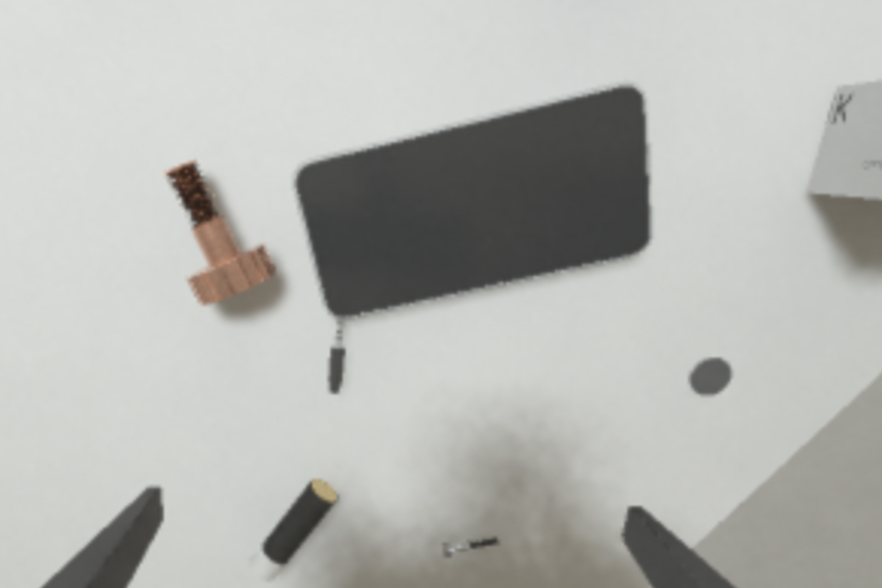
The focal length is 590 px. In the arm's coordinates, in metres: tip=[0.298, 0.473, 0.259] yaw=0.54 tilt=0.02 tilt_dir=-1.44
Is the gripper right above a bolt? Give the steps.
Bolt: pixel (216, 243)
Spot straight below the gripper: (382, 319)
Offset right in the picture ≈ -0.075 m
Offset up in the picture ≈ 0.037 m
Picture right, in the arm's axes = (cos(yaw), sin(yaw)) = (cos(0.54), sin(0.54)) = (0.858, 0.514)
Picture up, in the arm's axes = (-sin(yaw), cos(yaw)) = (-0.514, 0.858)
Move = offset right × picture right + offset up × picture up = -0.075 × (0.858, 0.514) + 0.037 × (-0.514, 0.858) = (-0.083, -0.007) m
Target = tip + move = (0.298, 0.473) + (-0.083, -0.007) = (0.215, 0.466) m
Distance to move = √((-0.083)² + (-0.007)²) = 0.083 m
Lined up (within 0.02 m)? 0.083 ≥ 0.02, so no
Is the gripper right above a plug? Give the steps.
Plug: pixel (337, 362)
Spot straight below the gripper: (382, 319)
Offset right in the picture ≈ -0.021 m
Offset up in the picture ≈ -0.021 m
Picture right, in the arm's axes = (cos(yaw), sin(yaw)) = (cos(0.54), sin(0.54)) = (0.858, 0.514)
Picture up, in the arm's axes = (-sin(yaw), cos(yaw)) = (-0.514, 0.858)
Move = offset right × picture right + offset up × picture up = -0.021 × (0.858, 0.514) + (-0.021) × (-0.514, 0.858) = (-0.007, -0.029) m
Target = tip + move = (0.298, 0.473) + (-0.007, -0.029) = (0.291, 0.444) m
Distance to move = √((-0.007)² + (-0.029)²) = 0.030 m
Lined up (within 0.02 m)? 0.030 ≥ 0.02, so no
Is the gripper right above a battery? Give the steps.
Battery: pixel (292, 528)
Spot straight below the gripper: (382, 319)
Offset right in the picture ≈ -0.042 m
Offset up in the picture ≈ -0.116 m
Picture right, in the arm's axes = (cos(yaw), sin(yaw)) = (cos(0.54), sin(0.54)) = (0.858, 0.514)
Picture up, in the arm's axes = (-sin(yaw), cos(yaw)) = (-0.514, 0.858)
Move = offset right × picture right + offset up × picture up = -0.042 × (0.858, 0.514) + (-0.116) × (-0.514, 0.858) = (0.024, -0.121) m
Target = tip + move = (0.298, 0.473) + (0.024, -0.121) = (0.322, 0.352) m
Distance to move = √(0.024² + (-0.121)²) = 0.123 m
Lined up (within 0.02 m)? 0.123 ≥ 0.02, so no
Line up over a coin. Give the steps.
Coin: pixel (710, 377)
Spot straight below the gripper: (382, 319)
Offset right in the picture ≈ 0.170 m
Offset up in the picture ≈ -0.022 m
Picture right, in the arm's axes = (cos(yaw), sin(yaw)) = (cos(0.54), sin(0.54)) = (0.858, 0.514)
Picture up, in the arm's axes = (-sin(yaw), cos(yaw)) = (-0.514, 0.858)
Move = offset right × picture right + offset up × picture up = 0.170 × (0.858, 0.514) + (-0.022) × (-0.514, 0.858) = (0.157, 0.069) m
Target = tip + move = (0.298, 0.473) + (0.157, 0.069) = (0.455, 0.542) m
Distance to move = √(0.157² + 0.069²) = 0.171 m
Lined up to begin with (within 0.02 m)? 0.171 ≥ 0.02, so no
